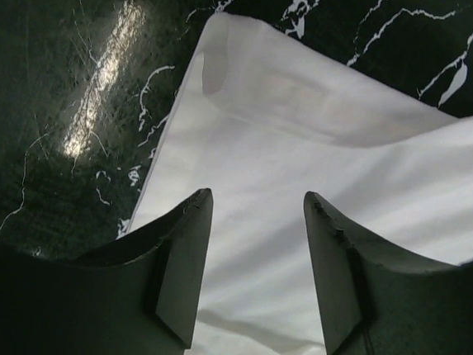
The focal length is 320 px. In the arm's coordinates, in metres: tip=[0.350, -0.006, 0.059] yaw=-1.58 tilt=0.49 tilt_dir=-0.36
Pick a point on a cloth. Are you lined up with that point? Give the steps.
Cloth: at (272, 123)
Going straight down, the gripper lands at: (243, 160)
Error right in the image ≈ 0.017 m
Error up in the image ≈ 0.023 m
Image right, in the arm's axes = (cos(yaw), sin(yaw)) = (cos(-1.58), sin(-1.58)) = (-0.009, -1.000)
Image up, in the arm's axes = (-sin(yaw), cos(yaw)) = (1.000, -0.009)
Move = error right × image right + error up × image up = 0.017 × (-0.009, -1.000) + 0.023 × (1.000, -0.009) = (0.023, -0.017) m
Goal = tip + move = (0.350, -0.006) + (0.023, -0.017) = (0.373, -0.023) m
Length of the move = √(0.023² + (-0.017)²) = 0.029 m
Lined up (within 0.02 m)? 0.029 ≥ 0.02, so no
